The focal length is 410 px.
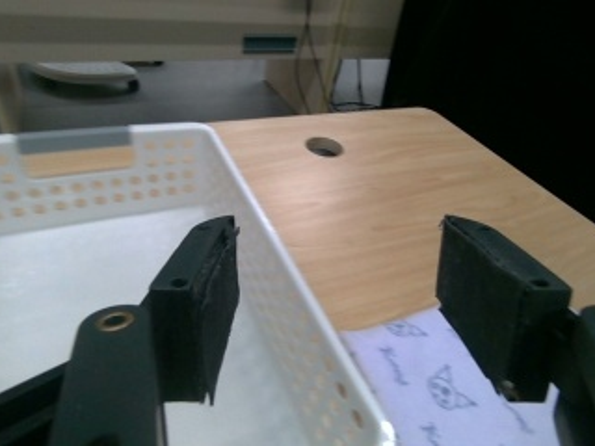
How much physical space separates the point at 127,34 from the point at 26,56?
0.953 ft

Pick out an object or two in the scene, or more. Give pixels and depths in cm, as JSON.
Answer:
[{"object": "basket wall", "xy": [274, 244], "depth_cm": 24.8}, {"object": "towel", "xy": [430, 381], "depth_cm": 25.3}]

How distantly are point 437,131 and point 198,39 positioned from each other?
1045 millimetres

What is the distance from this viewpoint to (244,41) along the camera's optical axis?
1.430 m

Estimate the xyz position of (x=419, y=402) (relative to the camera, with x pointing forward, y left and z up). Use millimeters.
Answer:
(241, -73, -107)

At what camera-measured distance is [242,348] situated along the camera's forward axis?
0.280m

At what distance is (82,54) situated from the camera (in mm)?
1226

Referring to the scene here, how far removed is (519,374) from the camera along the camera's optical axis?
74 mm

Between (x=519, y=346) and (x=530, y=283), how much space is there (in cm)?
1.2

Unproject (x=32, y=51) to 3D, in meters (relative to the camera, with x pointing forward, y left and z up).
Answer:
(1.160, 0.769, 0.500)

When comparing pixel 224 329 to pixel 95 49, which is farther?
pixel 95 49

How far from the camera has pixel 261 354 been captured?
27.9cm

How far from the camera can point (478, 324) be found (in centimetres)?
8.4

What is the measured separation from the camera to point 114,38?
1.236m

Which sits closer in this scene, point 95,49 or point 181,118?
point 95,49

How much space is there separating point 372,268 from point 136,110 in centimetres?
159.9

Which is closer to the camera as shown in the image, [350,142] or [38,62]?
[350,142]

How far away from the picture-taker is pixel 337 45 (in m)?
1.581
